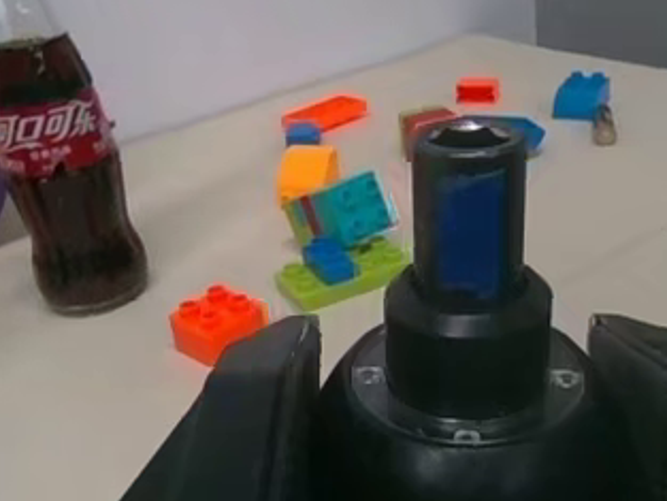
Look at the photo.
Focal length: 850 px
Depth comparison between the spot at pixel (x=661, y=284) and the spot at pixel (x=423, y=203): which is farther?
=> the spot at pixel (x=661, y=284)
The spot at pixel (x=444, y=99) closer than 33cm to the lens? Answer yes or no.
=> no
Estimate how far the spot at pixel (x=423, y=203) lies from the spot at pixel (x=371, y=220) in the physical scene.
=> 36.9cm
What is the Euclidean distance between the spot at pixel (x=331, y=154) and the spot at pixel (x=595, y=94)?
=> 21.0cm
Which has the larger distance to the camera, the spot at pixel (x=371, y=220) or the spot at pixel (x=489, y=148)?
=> the spot at pixel (x=371, y=220)
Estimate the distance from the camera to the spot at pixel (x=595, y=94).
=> 60.7cm
